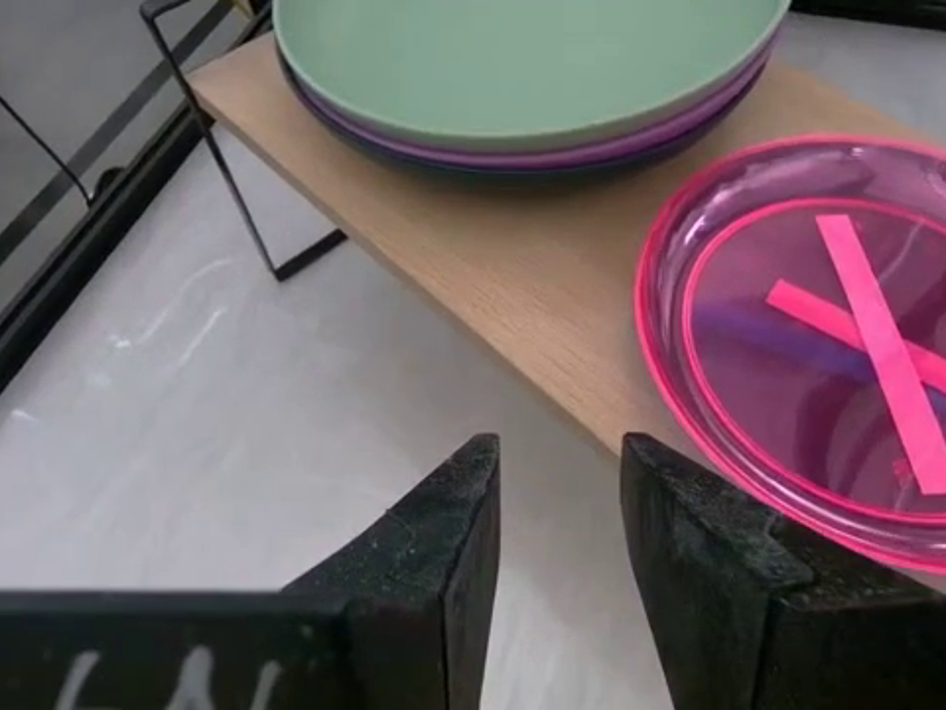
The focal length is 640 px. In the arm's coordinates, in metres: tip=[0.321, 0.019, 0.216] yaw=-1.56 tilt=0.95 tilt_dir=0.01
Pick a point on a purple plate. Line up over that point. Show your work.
Purple plate: at (523, 158)
Spot straight below the gripper: (528, 679)
Offset right in the picture ≈ -0.006 m
Offset up in the picture ≈ 0.126 m
Picture right, in the arm's axes = (cos(yaw), sin(yaw)) = (cos(-1.56), sin(-1.56)) = (0.011, -1.000)
Picture up, in the arm's axes = (-sin(yaw), cos(yaw)) = (1.000, 0.011)
Move = offset right × picture right + offset up × picture up = -0.006 × (0.011, -1.000) + 0.126 × (1.000, 0.011) = (0.126, 0.007) m
Target = tip + move = (0.321, 0.019) + (0.126, 0.007) = (0.447, 0.026) m
Distance to move = √(0.126² + 0.007²) = 0.126 m
Lined up already (within 0.02 m)? 0.126 ≥ 0.02, so no
